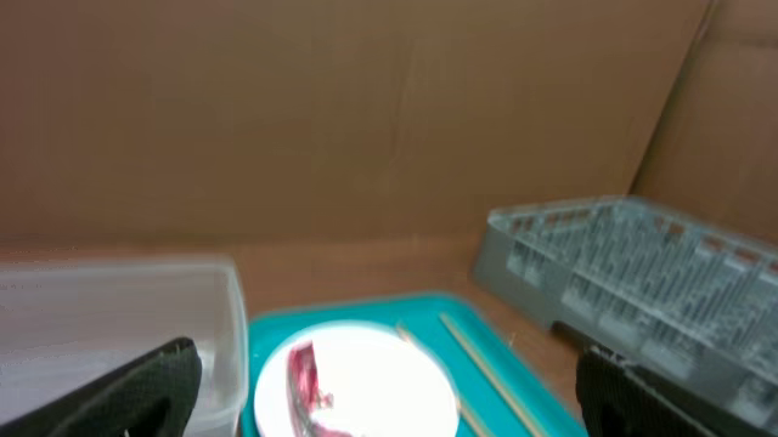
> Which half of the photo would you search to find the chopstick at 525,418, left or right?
right
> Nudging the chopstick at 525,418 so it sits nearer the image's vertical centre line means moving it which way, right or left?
left
